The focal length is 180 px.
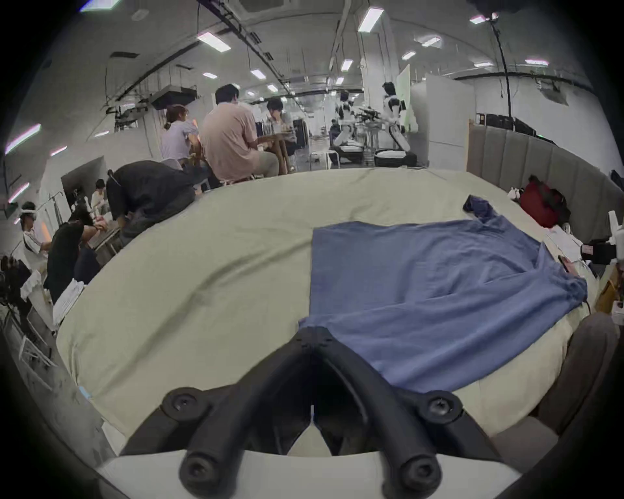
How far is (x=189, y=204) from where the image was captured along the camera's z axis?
0.881 meters

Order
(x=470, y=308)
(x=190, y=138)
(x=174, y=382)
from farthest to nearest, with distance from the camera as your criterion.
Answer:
(x=190, y=138), (x=470, y=308), (x=174, y=382)

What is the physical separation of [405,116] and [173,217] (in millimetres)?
3506

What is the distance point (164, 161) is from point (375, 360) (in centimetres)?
175.7

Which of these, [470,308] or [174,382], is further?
[470,308]

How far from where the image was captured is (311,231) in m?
0.425

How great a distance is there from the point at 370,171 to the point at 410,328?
0.868 metres

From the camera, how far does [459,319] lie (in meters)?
0.189

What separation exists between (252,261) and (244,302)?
0.328ft

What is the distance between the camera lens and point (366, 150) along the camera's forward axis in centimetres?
337.0

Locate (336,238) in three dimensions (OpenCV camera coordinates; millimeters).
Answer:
(48, -24, 375)

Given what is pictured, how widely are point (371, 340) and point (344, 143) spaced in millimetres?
4019

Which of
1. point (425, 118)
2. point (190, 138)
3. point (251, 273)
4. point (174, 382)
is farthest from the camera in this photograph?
point (425, 118)

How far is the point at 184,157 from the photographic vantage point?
1233 mm

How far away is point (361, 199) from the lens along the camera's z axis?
565 millimetres

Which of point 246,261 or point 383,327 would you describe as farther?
point 246,261

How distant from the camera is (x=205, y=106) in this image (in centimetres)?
433.2

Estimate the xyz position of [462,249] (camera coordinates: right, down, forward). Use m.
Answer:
(0.307, 0.000, 0.298)

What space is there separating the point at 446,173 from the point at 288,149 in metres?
2.123

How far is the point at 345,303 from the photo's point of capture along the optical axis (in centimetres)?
25.0

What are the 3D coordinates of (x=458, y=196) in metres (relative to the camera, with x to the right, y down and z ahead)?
(0.565, -0.208, 0.552)

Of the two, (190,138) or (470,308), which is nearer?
(470,308)

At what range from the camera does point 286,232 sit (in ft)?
1.432
